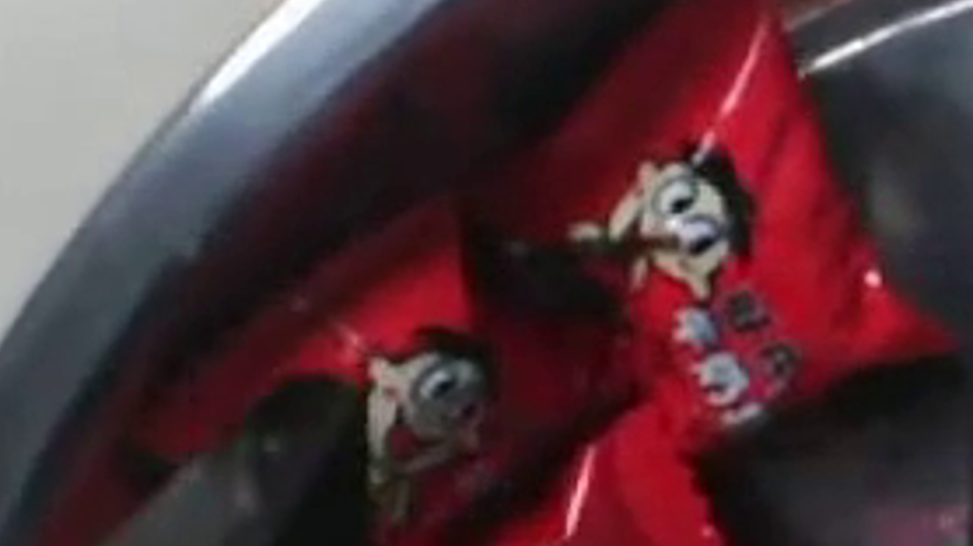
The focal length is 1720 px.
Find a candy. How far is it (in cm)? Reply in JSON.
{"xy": [687, 187], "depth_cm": 14.0}
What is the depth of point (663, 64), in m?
0.139
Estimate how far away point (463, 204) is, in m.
0.139
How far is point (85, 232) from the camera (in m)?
0.120
